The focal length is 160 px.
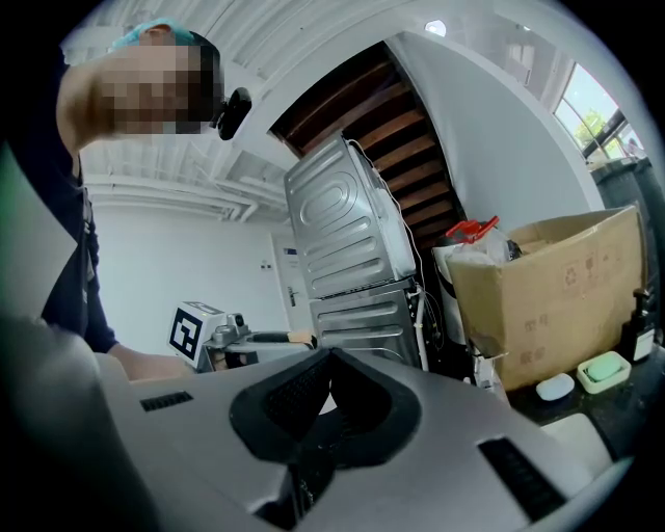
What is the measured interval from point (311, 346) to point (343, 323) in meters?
0.551

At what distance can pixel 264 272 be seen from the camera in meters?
2.175

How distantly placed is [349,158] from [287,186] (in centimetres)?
43.8

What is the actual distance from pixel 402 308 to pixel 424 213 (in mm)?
1724

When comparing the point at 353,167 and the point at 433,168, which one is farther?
the point at 433,168

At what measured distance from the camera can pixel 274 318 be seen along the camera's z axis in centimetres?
207.6

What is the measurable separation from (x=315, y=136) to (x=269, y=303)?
2111 millimetres

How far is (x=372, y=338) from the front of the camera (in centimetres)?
62.6

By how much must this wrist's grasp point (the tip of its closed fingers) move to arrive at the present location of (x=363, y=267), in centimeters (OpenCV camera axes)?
(13.1, -5.3, 54.0)

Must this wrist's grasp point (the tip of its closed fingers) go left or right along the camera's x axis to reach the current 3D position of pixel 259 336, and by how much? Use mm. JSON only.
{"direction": "left", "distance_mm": 104}

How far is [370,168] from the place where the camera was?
2.748ft

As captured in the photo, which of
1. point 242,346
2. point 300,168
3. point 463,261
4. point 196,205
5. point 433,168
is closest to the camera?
point 242,346

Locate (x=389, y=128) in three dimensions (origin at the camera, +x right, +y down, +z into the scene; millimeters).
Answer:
(512, -1286, 1116)

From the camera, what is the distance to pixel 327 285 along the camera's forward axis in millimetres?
751

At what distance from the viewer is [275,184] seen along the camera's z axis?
179.7 centimetres

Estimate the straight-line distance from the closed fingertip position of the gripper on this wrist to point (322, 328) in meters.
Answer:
0.724

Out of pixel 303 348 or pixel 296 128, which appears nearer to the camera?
pixel 303 348

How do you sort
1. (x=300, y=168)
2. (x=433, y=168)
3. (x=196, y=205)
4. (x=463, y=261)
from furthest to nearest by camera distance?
(x=196, y=205) > (x=433, y=168) > (x=300, y=168) > (x=463, y=261)

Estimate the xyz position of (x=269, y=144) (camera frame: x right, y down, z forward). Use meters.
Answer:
(-0.605, -1.163, 1.199)

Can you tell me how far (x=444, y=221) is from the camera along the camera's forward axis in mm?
1826

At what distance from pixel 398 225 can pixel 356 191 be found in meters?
0.237

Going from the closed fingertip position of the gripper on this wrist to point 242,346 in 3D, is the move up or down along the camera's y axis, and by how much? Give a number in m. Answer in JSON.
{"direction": "down", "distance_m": 0.041}

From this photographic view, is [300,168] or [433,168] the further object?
[433,168]

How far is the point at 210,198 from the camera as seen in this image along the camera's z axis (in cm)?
155.2

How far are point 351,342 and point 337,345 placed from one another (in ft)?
0.297

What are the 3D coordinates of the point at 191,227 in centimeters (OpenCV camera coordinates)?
(-177.1, -50.8, 152.9)

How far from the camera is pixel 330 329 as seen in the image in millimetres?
749
